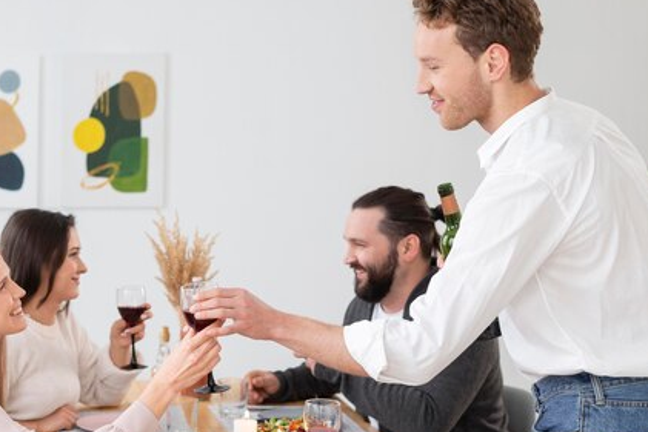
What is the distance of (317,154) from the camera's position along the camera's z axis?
5.72 m

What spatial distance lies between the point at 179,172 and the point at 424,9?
3.47 metres

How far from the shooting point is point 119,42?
219 inches

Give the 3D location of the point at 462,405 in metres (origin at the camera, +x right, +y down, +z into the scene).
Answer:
(0.35, 0.48, 2.99)

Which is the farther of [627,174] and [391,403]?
[391,403]

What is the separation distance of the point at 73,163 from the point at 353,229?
2.37 meters

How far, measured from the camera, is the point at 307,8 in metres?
5.70

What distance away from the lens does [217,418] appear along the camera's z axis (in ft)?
11.0

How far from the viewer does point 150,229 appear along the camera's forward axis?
5.60 meters

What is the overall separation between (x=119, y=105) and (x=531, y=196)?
12.4 ft

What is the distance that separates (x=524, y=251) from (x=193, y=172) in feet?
12.2

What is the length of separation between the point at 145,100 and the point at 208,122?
0.31m

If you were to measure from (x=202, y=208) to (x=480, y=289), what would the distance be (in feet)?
12.1

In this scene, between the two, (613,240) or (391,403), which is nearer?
(613,240)

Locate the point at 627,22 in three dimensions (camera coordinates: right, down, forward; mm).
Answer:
(1488, -951, 5925)

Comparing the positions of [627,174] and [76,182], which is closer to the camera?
[627,174]

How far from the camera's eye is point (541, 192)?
2056mm

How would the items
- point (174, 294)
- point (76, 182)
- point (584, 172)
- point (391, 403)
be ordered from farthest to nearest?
1. point (76, 182)
2. point (174, 294)
3. point (391, 403)
4. point (584, 172)

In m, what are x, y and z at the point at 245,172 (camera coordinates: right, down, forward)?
(-0.37, -0.20, 5.67)

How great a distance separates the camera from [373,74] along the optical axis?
227 inches

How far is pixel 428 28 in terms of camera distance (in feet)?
7.50

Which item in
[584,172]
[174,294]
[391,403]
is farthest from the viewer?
[174,294]

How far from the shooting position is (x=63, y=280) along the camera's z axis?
3495mm
